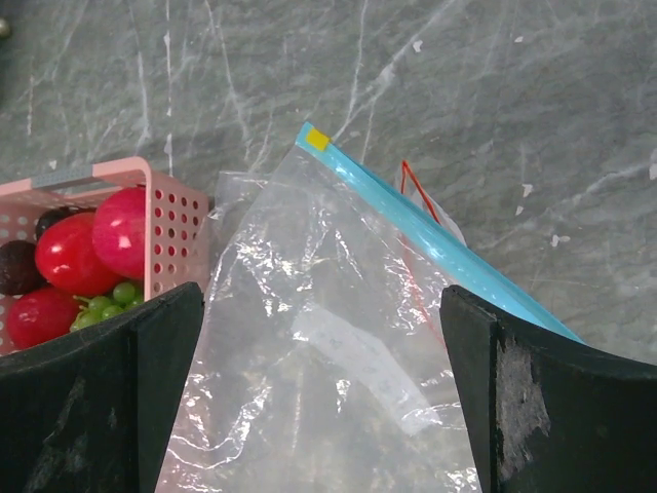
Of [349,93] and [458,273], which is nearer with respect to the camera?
[458,273]

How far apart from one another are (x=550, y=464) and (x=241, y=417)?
320 millimetres

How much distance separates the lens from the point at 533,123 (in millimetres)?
292

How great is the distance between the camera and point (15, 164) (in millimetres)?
504

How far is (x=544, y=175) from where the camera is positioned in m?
0.286

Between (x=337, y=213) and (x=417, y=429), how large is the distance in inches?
6.96

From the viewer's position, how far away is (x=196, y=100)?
0.407 m

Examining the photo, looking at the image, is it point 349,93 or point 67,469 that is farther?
point 349,93

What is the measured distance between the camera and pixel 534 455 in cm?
8.1

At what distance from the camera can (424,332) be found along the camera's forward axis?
0.300 m

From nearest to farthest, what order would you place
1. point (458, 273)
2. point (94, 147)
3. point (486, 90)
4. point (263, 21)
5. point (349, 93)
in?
1. point (458, 273)
2. point (486, 90)
3. point (349, 93)
4. point (263, 21)
5. point (94, 147)

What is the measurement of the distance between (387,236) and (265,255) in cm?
10.8

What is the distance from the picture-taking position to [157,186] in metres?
0.318

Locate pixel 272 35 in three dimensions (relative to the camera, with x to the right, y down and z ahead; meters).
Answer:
(-0.061, -0.198, 0.381)

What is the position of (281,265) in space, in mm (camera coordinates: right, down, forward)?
(-46, 18, 344)

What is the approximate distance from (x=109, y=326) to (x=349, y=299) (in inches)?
9.57

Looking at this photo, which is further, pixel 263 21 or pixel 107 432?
pixel 263 21

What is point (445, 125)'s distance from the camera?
0.315m

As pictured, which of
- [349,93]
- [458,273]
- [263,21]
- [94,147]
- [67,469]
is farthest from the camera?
[94,147]

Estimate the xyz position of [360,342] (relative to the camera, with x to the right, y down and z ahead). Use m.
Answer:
(0.019, 0.078, 0.319)

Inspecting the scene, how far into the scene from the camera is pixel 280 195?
0.349m

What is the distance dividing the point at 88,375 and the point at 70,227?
0.346m

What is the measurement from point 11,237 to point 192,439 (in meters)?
0.267
